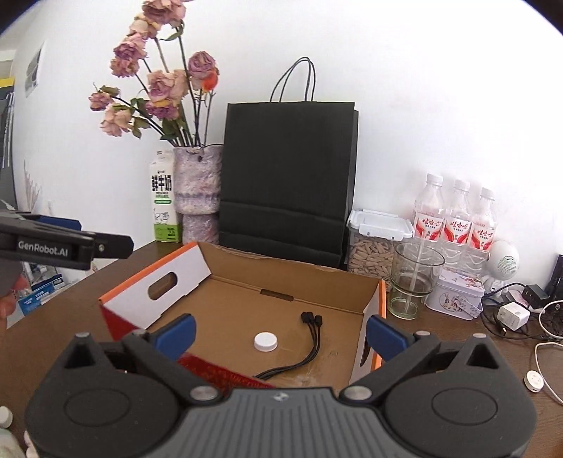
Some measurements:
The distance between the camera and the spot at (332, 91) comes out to 45.5 cm.
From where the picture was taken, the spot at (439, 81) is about 36.6 cm away.
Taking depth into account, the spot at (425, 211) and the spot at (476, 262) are 15.7 cm apart.
